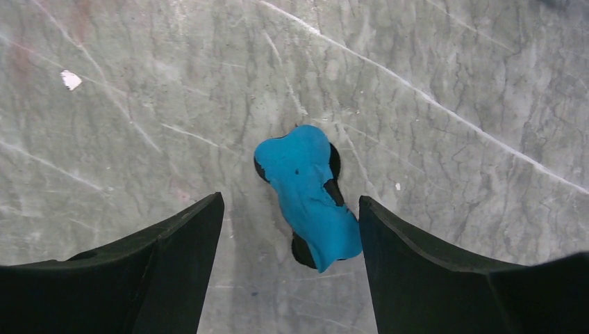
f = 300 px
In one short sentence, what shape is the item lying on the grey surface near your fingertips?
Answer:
It is elongated, with wider, rounded ends and a narrower middle, a bit like a bone.
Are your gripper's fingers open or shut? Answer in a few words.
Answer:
Open, with a gap between them.
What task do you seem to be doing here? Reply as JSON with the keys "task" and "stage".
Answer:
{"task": "picking up or placing a small object on a scratched surface", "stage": "gripper fingers are open at or near the object"}
Operator check: the spot seen at (310, 189) left or right of TCP? Answer in a sentence.
Answer:
The side of the gripper that the spot seen at (310, 189) is on is the right.
